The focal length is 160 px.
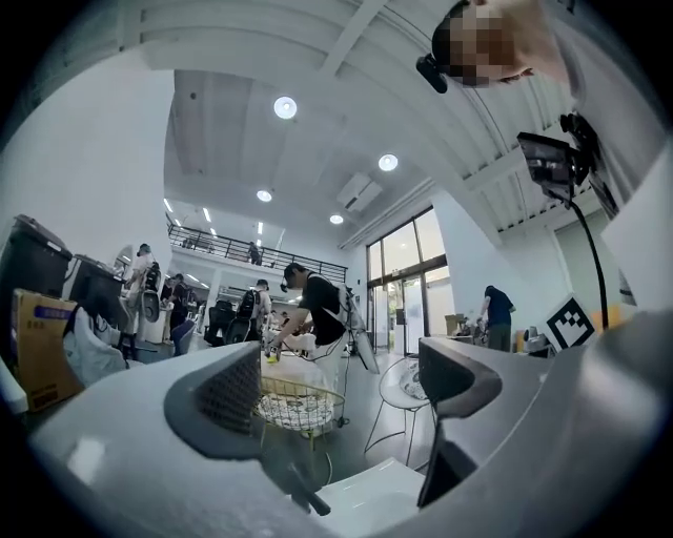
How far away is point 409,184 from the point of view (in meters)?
4.666

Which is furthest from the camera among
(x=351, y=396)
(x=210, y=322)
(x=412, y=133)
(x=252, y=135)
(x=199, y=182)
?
(x=199, y=182)

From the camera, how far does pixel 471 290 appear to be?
2.763 metres

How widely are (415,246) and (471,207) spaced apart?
10.415ft

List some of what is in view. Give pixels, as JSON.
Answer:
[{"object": "faucet", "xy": [306, 494]}]

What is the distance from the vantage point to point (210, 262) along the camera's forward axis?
4.674 meters

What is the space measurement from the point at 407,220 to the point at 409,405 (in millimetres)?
5603

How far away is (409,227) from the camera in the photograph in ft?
16.934

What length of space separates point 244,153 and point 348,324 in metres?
6.117

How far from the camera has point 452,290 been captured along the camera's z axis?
3.135 meters

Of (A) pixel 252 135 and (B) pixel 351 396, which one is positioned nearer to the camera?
(B) pixel 351 396

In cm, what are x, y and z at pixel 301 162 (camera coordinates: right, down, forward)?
(-122.5, -337.4, 461.1)

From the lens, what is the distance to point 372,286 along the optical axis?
19.640ft

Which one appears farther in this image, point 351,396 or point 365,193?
point 365,193

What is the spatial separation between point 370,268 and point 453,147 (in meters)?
5.486

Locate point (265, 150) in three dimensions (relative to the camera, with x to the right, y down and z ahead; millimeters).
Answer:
(-2364, -3697, 4211)

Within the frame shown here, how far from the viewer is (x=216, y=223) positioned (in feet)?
19.842

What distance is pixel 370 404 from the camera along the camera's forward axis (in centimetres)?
148.8
